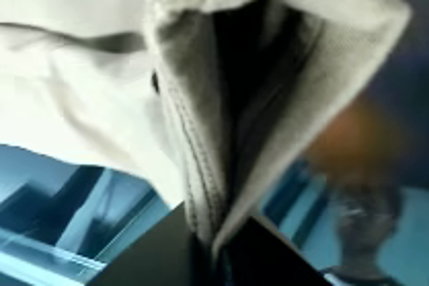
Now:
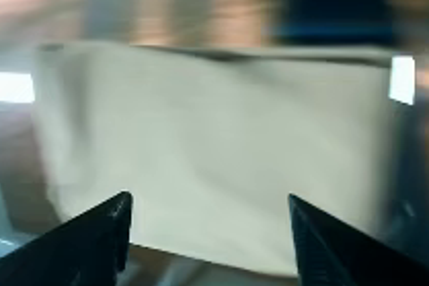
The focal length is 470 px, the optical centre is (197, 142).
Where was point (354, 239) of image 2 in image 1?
on the gripper
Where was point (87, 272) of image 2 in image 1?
on the gripper
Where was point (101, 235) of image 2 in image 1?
on the gripper
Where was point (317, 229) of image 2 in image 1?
on the gripper
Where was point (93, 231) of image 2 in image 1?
on the gripper
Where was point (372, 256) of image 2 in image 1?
on the gripper
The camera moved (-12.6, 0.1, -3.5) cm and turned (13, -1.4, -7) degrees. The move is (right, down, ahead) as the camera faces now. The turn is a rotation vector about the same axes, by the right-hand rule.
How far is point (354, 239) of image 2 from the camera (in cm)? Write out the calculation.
Match in image 1: it moves with the camera, so can't triangulate
Depth ≈ 12.5 cm
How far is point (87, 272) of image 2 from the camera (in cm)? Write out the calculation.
Match in image 1: it moves with the camera, so can't triangulate
Depth ≈ 12.4 cm
